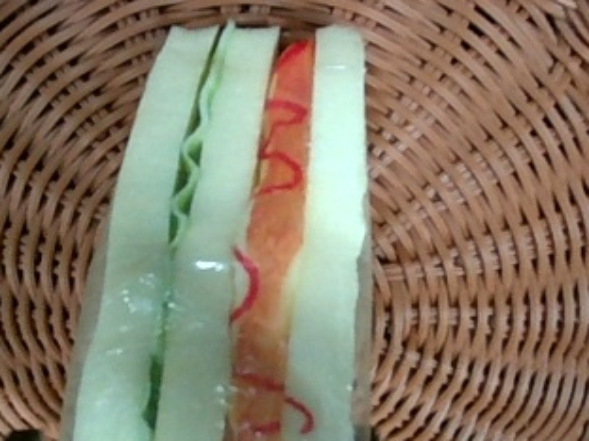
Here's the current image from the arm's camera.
the spot at 506,281 distance from viewpoint (inches): 7.9
distance from camera to the spot at 486,311 (inches): 8.0
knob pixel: Not found.
sandwich in frame: Yes.
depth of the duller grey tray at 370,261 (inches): Not in view.
